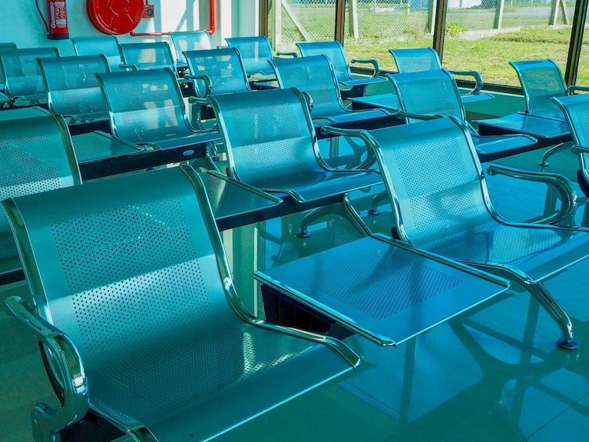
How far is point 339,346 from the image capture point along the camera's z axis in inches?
64.5

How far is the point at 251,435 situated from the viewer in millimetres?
1962

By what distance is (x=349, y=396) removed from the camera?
7.07 feet

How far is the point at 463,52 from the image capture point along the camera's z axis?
7884mm

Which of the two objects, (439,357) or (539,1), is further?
(539,1)

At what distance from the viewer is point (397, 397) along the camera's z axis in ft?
7.04

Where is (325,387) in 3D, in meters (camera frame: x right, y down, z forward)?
(0.11, 0.58, 2.21)

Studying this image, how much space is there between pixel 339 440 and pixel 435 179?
1039 millimetres

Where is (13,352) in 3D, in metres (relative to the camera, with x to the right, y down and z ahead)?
(-1.05, 0.49, 2.38)

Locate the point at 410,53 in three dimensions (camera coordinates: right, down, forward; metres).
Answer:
(0.99, -1.42, 5.40)

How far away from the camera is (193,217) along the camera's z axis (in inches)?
72.3

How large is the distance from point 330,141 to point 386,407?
4.02 meters

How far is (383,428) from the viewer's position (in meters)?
2.00

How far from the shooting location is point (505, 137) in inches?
151

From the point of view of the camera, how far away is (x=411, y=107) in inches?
160

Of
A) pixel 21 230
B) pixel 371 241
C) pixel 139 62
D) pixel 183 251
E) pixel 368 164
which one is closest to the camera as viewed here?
pixel 21 230

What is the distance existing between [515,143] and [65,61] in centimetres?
306

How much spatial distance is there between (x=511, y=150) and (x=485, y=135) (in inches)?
24.1

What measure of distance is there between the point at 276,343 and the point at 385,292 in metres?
0.36

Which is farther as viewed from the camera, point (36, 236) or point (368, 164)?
point (368, 164)

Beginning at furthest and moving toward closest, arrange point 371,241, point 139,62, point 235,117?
1. point 139,62
2. point 235,117
3. point 371,241

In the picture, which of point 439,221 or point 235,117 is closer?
point 439,221

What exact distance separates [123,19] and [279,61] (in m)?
4.90
